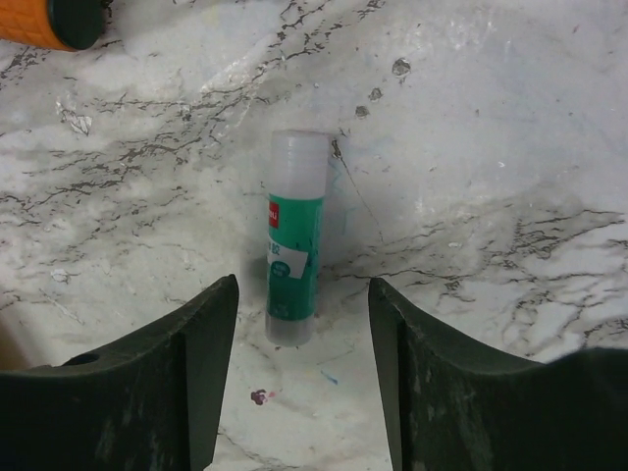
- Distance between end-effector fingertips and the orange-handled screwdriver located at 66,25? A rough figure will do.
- Distance from the claw tips to the orange-handled screwdriver located at 66,25 is estimated at 11 cm.
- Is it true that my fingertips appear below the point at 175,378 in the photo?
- No.
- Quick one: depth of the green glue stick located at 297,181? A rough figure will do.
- The distance between the camera and the green glue stick located at 297,181 comes out to 14 cm.
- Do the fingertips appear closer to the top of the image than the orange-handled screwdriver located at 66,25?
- No.
